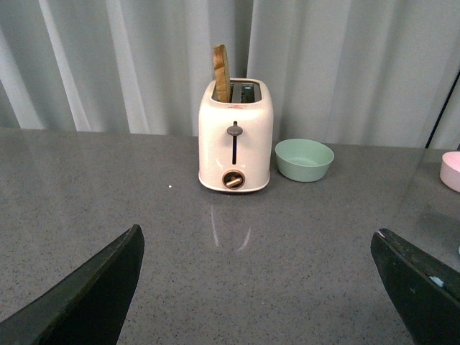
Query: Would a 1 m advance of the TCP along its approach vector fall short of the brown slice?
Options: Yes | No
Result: No
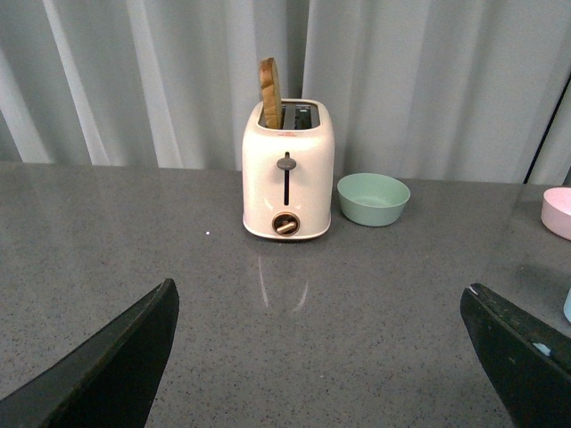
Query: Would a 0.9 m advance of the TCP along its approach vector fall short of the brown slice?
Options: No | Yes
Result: No
